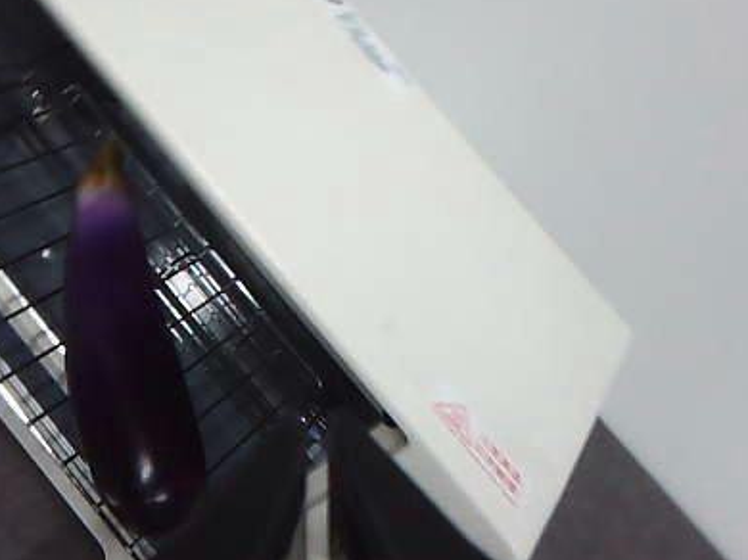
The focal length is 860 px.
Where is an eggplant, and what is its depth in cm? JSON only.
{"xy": [129, 369], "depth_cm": 37.2}
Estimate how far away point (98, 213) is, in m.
0.41
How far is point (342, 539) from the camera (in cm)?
9.7
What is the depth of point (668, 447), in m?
0.78
